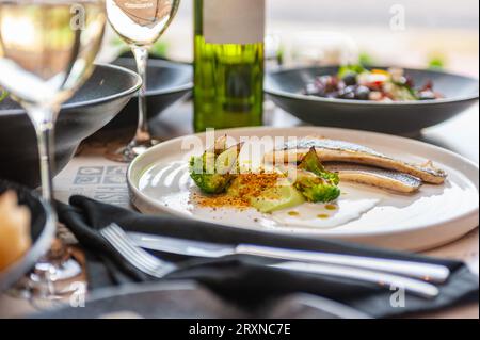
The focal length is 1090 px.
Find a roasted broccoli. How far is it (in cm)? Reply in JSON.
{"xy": [214, 168], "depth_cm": 71.7}
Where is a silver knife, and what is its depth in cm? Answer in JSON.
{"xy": [291, 255], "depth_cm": 61.7}
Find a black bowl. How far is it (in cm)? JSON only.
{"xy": [157, 90], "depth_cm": 96.2}
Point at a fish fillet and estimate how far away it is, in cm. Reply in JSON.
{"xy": [352, 157], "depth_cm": 76.2}
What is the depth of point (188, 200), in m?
0.714
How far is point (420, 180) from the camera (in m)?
0.744
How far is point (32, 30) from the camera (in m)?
0.560
